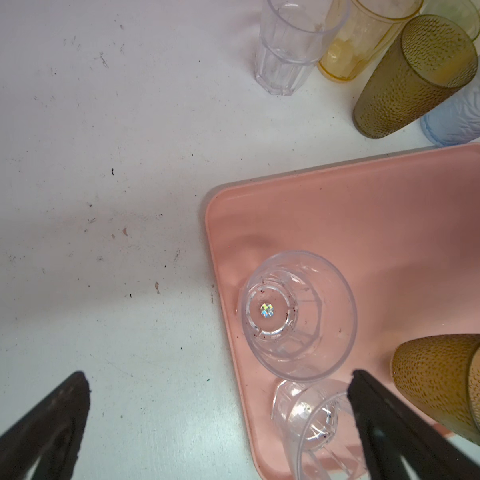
What about the tray at (415, 233), within 50 centimetres of the jaw tips?
[1] Yes
[2] No
[1]
